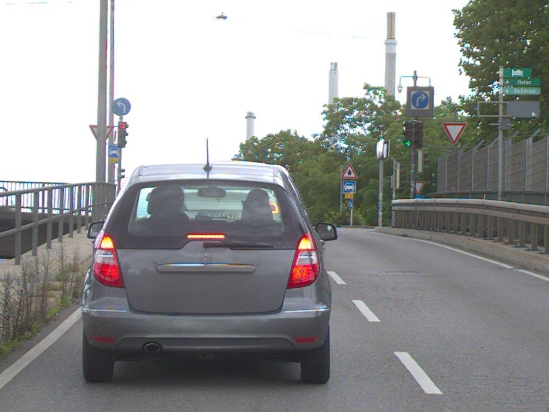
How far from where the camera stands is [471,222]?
44029 mm

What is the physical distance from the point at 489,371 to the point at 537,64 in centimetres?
3325

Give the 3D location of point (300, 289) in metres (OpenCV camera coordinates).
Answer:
(0.18, 0.57, 12.99)

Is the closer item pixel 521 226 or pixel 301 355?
pixel 301 355

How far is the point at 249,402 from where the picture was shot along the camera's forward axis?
12717 mm

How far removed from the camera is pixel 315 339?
42.7ft

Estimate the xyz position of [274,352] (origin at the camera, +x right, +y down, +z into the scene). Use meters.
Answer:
(0.00, 0.99, 12.95)

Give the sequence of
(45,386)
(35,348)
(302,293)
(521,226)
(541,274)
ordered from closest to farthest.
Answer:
(302,293)
(45,386)
(35,348)
(541,274)
(521,226)

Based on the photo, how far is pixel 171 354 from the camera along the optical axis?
12.9 metres

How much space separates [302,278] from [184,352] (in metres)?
0.95

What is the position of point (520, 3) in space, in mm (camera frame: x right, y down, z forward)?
(5602, -4579, 43362)

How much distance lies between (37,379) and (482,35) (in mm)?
36467

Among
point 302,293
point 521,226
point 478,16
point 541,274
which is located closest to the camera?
point 302,293

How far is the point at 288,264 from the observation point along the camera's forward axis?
1302 cm

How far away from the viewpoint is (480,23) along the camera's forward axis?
1999 inches

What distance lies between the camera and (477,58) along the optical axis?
4972 cm

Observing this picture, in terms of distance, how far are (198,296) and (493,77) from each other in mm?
38133

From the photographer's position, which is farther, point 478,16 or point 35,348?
point 478,16

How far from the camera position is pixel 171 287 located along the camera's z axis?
42.8ft

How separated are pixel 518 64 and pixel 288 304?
36079mm

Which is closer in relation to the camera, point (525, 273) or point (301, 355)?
point (301, 355)

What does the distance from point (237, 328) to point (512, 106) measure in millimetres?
36500

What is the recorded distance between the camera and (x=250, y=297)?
13083 millimetres
